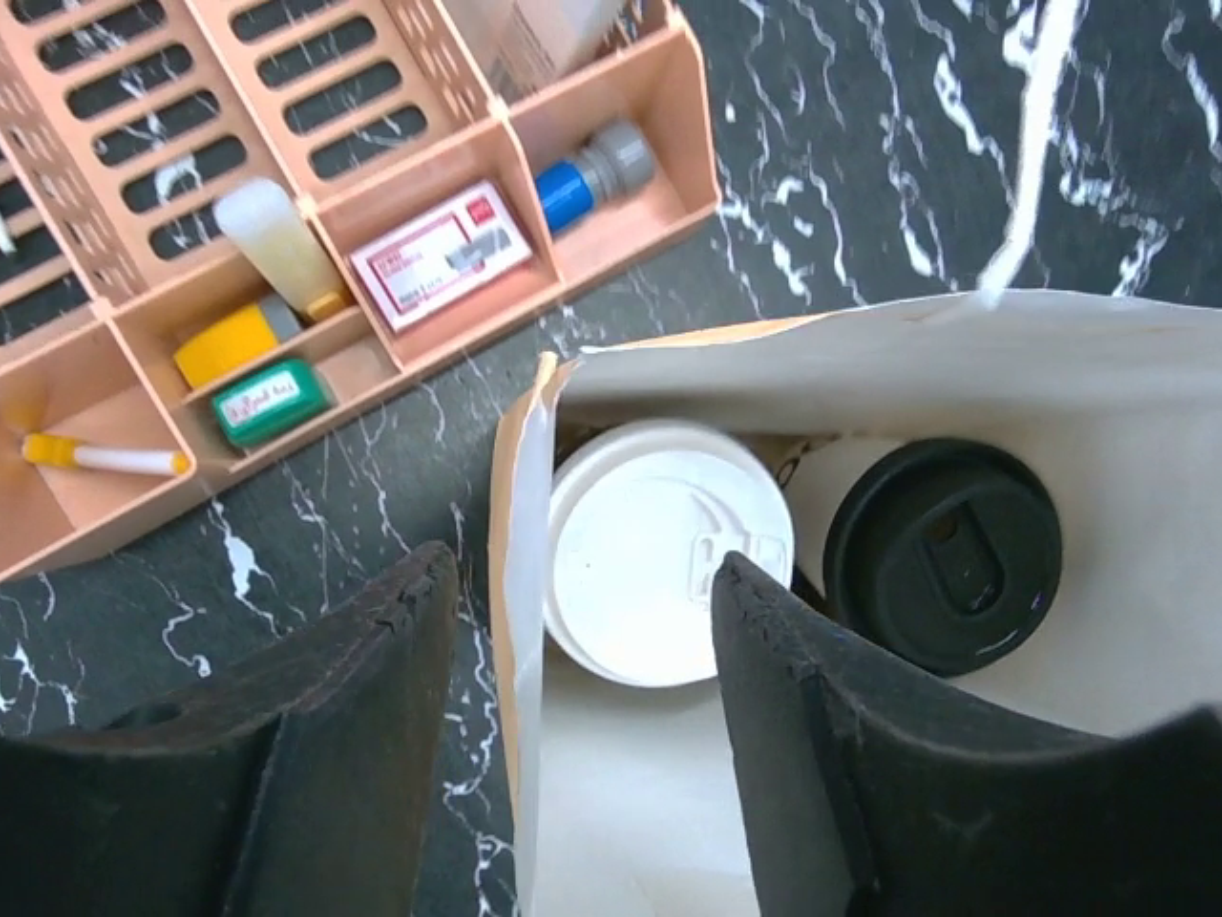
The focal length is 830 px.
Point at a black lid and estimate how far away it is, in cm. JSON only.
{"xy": [944, 558], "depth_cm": 27.8}
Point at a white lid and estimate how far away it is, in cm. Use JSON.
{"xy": [667, 497], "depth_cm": 25.8}
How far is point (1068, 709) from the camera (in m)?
0.289
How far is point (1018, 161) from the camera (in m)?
0.441
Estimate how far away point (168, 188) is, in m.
0.373
